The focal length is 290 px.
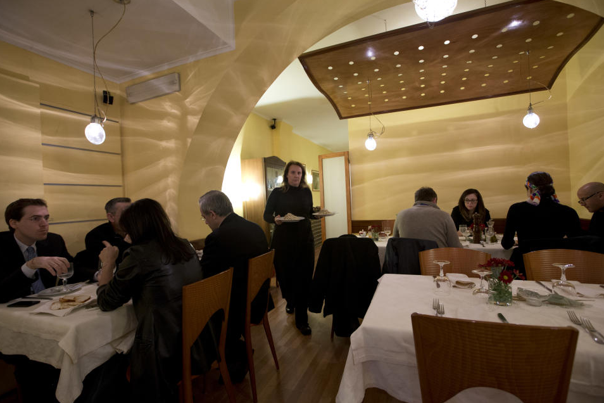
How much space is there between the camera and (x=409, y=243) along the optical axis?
2532mm

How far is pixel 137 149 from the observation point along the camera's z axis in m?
3.49

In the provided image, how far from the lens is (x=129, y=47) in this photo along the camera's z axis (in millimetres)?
2876

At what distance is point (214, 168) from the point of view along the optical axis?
11.8ft

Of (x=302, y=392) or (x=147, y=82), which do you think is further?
(x=147, y=82)

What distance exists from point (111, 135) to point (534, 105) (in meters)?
6.29

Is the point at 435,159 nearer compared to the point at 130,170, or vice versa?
the point at 130,170

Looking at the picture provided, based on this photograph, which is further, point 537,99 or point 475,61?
point 537,99

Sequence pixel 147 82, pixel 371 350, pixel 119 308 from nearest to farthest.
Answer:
pixel 371 350, pixel 119 308, pixel 147 82

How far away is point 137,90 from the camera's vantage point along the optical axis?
3405 millimetres

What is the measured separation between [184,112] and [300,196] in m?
1.56

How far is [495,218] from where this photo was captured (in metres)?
5.04

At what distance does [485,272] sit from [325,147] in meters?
10.2

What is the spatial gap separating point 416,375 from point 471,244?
8.68ft

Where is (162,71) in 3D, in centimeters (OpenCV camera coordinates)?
(-158, -146, 330)

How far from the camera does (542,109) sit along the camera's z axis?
187 inches

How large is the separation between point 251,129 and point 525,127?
4.99 m

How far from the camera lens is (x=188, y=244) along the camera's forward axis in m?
1.89

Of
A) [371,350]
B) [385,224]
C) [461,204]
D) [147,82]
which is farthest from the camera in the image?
[385,224]

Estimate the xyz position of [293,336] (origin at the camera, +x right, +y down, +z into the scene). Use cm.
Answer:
(-9, 134, 291)

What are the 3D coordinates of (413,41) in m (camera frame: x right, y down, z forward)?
(1.16, -1.67, 3.05)

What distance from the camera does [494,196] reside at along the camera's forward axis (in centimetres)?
509

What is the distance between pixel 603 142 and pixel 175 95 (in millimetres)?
5231
